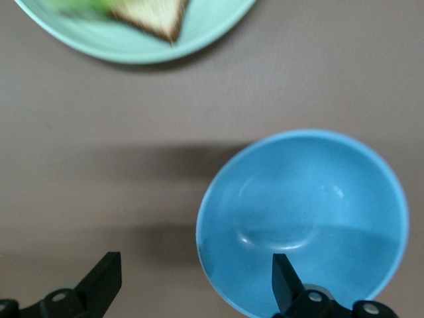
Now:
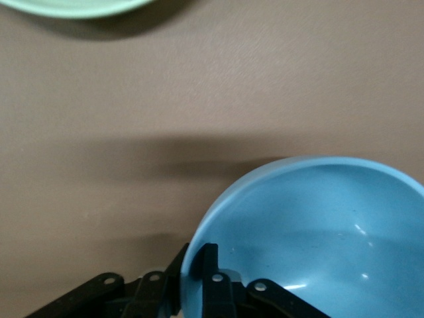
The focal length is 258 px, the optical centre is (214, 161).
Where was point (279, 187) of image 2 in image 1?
[281, 193]
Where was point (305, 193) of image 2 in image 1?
[301, 197]
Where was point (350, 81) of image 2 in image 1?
[338, 111]
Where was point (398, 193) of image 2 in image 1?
[372, 199]
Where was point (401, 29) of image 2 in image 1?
[378, 73]
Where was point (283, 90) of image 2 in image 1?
[286, 116]
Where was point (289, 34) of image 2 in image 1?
[292, 74]
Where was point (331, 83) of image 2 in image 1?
[324, 112]
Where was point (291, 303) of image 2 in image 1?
on the gripper
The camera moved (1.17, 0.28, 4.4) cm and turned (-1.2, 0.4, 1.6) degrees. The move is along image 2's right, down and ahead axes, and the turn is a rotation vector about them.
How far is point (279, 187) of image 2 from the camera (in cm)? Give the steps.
Match in image 1: (281, 193)
Lens distortion: small
With the camera's turn undone = (281, 193) rotated by (1.2, -0.4, -1.6) degrees = (280, 186)
Disparity in x = 280 - 279 = 1 px, too small to triangulate
Depth: about 15.7 cm
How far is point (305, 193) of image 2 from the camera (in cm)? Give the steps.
Match in image 1: (301, 197)
Lens distortion: small
With the camera's turn undone = (301, 197) rotated by (1.2, -0.4, -1.6) degrees = (300, 189)
Disparity in x = 300 - 305 = -5 px, too small to triangulate
Depth: about 16.0 cm
